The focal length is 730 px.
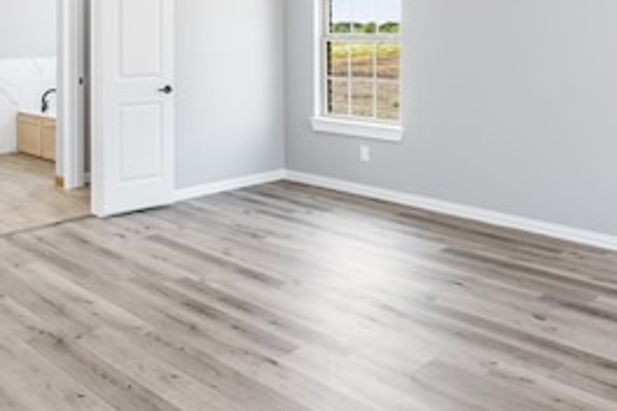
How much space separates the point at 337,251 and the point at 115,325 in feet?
5.77

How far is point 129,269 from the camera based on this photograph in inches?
172

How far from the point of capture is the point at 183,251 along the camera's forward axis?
478 centimetres

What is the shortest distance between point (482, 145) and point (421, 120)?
1.76 ft

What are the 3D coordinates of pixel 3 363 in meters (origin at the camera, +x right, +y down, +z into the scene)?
(-1.32, 0.68, 3.09)

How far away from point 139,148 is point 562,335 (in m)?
3.25

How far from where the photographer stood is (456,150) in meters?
5.84

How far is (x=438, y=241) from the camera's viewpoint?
17.0 feet

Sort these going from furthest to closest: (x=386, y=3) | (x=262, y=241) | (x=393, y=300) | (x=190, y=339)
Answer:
(x=386, y=3), (x=262, y=241), (x=393, y=300), (x=190, y=339)

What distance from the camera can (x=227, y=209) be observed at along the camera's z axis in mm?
5886

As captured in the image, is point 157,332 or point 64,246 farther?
point 64,246

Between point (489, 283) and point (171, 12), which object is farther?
point (171, 12)

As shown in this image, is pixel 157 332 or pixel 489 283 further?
pixel 489 283

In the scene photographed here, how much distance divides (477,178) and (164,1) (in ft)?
8.98

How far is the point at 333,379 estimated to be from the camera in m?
3.16

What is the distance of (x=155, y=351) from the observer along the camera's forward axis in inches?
130

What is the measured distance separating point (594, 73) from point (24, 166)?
5.47 meters

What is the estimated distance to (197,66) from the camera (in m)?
6.05

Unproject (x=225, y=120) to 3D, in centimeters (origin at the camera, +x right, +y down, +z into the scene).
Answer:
(-74, -75, 637)

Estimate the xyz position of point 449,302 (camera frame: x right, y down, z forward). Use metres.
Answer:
(0.70, 0.48, 4.08)

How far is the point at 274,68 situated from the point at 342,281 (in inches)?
118

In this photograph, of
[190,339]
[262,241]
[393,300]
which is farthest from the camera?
[262,241]

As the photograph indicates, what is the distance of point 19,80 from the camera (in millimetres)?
8430
